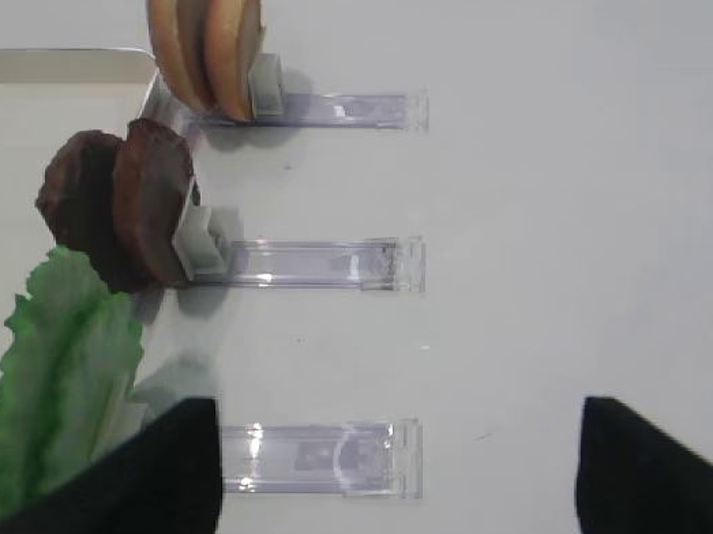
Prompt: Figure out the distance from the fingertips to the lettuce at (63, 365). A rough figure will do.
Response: I estimate 0.17 metres.

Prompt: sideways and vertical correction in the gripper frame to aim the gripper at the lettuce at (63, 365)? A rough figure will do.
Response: Shift 0.12 metres left and 0.04 metres down.

